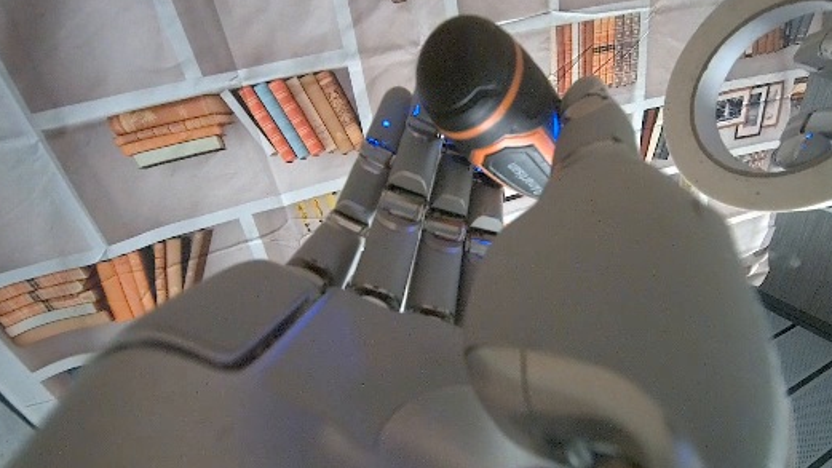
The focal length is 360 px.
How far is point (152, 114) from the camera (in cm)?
43.4
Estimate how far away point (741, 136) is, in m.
0.80
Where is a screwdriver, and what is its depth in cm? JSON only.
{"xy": [491, 99], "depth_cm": 10.6}
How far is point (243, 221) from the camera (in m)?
0.52
